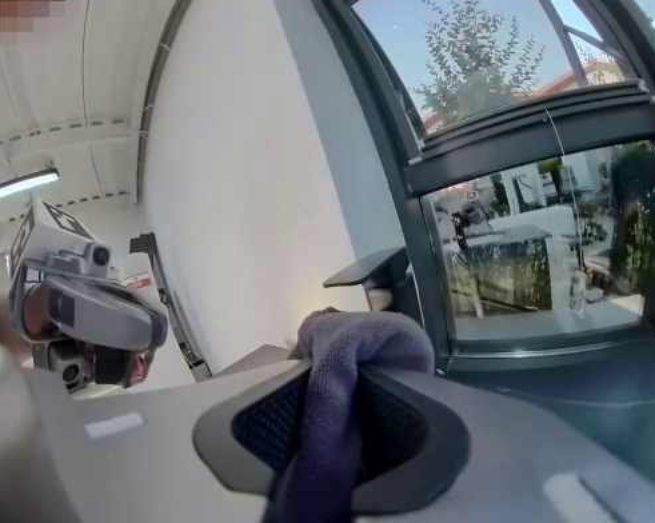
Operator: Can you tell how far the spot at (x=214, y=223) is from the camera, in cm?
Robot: approximately 66.0 cm
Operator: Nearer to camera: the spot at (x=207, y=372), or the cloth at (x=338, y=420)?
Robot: the cloth at (x=338, y=420)
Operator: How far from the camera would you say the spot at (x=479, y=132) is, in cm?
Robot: approximately 34.4 cm
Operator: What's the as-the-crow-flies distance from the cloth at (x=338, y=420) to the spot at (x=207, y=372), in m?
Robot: approximately 2.389 m
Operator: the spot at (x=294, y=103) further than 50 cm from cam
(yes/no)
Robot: no
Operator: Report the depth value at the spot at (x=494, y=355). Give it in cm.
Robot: approximately 51.2 cm
